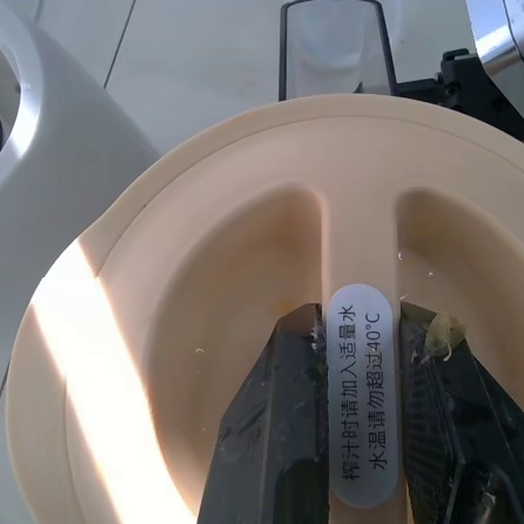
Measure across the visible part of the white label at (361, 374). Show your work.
Real size ≈ 4.1 cm
Opposite edges: (359, 283), (366, 506)
Size in the image = sqrt((366 - 359)^2 + (506 - 283)^2) = 223 px
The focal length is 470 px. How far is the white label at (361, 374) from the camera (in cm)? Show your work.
Depth = focal length * real size / size in the image = 470 * 4.1 / 223 = 8.6 cm
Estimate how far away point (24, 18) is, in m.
0.15
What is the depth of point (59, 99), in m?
0.15
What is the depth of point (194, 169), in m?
0.11
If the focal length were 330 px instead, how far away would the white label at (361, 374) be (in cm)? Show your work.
Depth = focal length * real size / size in the image = 330 * 4.1 / 223 = 6.1 cm
